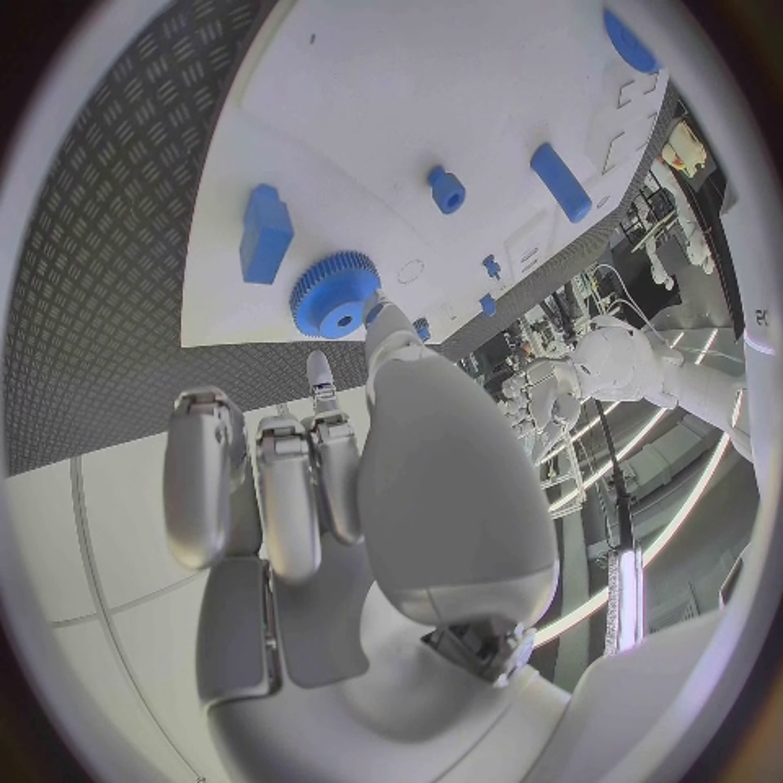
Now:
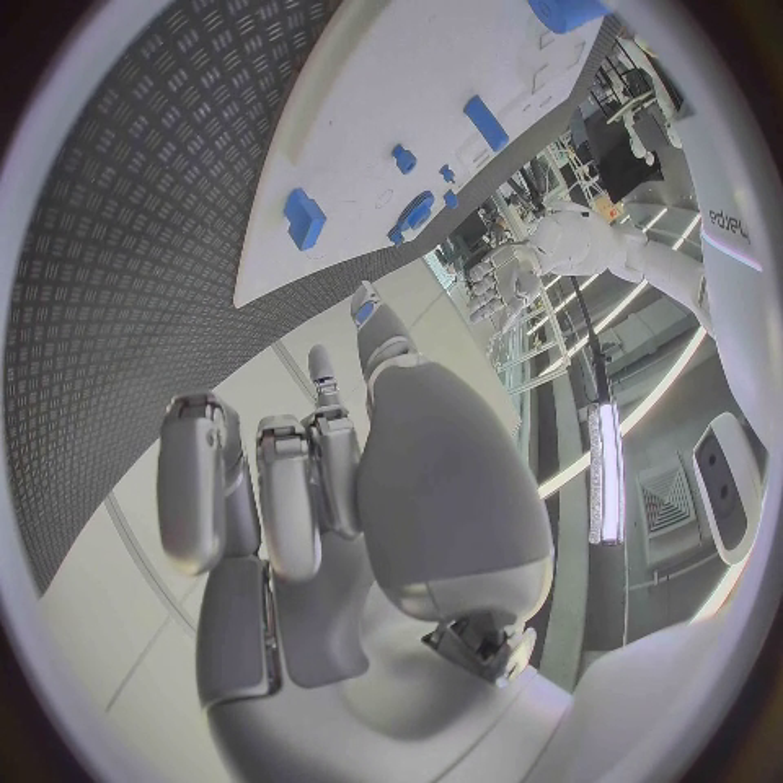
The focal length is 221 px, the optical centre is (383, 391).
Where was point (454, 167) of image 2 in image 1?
[500, 260]
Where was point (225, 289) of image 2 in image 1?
[171, 315]
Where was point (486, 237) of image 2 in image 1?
[510, 360]
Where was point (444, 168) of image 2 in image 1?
[489, 260]
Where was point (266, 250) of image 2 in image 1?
[225, 279]
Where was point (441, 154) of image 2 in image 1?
[489, 232]
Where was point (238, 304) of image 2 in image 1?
[191, 344]
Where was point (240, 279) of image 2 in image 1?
[188, 309]
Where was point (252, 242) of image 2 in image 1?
[199, 255]
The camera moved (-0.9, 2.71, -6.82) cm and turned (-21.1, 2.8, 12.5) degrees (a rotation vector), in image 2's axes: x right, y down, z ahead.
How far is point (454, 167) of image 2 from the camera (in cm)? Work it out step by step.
Match in image 1: (500, 260)
Lens distortion: too large to triangulate
Depth by eye ≈ 21.8 cm
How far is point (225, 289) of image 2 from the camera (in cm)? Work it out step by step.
Match in image 1: (171, 315)
Lens distortion: too large to triangulate
Depth by eye ≈ 13.4 cm
